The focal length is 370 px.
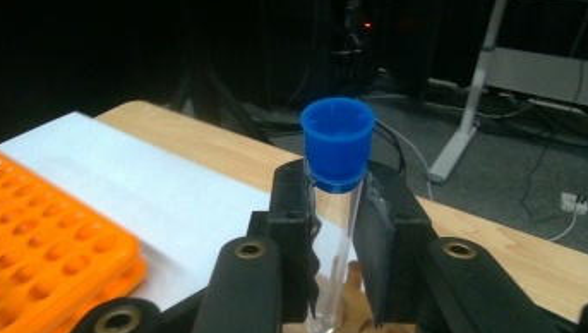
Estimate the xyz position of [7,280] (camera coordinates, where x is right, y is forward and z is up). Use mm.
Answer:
(-184, 237, -73)

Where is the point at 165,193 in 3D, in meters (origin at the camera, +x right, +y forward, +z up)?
(-0.131, 0.381, -0.027)

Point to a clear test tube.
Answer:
[333, 232]

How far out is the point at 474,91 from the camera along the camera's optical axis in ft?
4.791

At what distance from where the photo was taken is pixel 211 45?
1.529 meters

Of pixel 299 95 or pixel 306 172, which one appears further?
pixel 299 95

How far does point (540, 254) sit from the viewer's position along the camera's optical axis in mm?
326

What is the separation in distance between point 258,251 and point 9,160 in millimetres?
384

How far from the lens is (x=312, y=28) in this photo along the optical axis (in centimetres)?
142.5

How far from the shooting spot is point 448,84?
6.641ft

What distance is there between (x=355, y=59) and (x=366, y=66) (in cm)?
12.8

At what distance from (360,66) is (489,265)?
189.7cm

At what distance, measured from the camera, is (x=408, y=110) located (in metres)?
1.825

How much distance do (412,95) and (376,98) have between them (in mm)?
322

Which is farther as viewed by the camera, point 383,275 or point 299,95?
point 299,95

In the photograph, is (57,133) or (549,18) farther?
(549,18)

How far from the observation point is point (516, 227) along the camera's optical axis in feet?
3.839

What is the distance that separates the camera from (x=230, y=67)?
1.547 m
